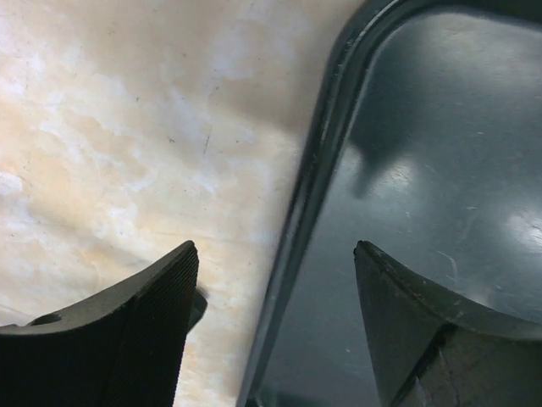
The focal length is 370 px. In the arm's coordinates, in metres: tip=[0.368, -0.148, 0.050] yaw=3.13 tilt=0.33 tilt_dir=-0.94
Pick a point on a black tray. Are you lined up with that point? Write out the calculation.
Black tray: pixel (466, 167)
Spot straight below the gripper: (288, 209)
Offset right in the picture ≈ 0.072 m
Offset up in the picture ≈ 0.030 m
Picture right, in the arm's axes = (cos(yaw), sin(yaw)) = (cos(3.13), sin(3.13)) = (-1.000, 0.012)
Picture up, in the arm's axes = (-sin(yaw), cos(yaw)) = (-0.012, -1.000)
Move = offset right * picture right + offset up * picture up = 0.072 * (-1.000, 0.012) + 0.030 * (-0.012, -1.000) = (-0.072, -0.029) m
Goal = tip + move = (0.368, -0.148) + (-0.072, -0.029) = (0.296, -0.177) m
Length of the move = sqrt((-0.072)^2 + (-0.029)^2) = 0.078 m
Lined up (within 0.02 m)? 0.078 >= 0.02, so no
